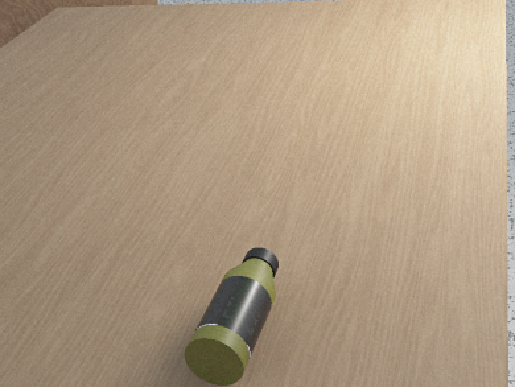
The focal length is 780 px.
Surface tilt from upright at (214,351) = 0°
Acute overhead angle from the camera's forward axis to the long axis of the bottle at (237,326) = 20°
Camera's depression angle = 31°
